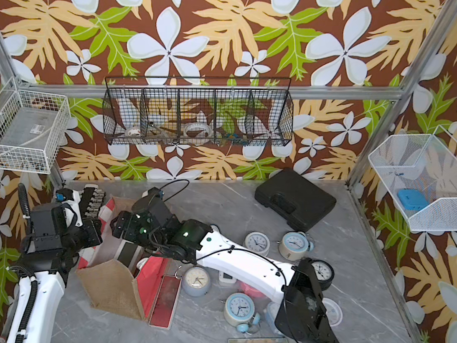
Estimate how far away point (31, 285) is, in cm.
50.7
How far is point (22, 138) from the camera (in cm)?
84.1
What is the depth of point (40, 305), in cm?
48.0
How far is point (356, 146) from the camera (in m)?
1.134
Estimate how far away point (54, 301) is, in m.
0.517
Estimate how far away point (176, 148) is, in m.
1.144
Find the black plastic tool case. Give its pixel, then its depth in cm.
(301, 202), 109.1 cm
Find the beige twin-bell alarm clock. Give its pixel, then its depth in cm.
(297, 243), 100.0 cm
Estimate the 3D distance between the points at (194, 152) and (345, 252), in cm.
63.5
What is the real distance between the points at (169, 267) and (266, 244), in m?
0.324
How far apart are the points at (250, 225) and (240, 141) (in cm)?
31.0
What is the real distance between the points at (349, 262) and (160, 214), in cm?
71.8
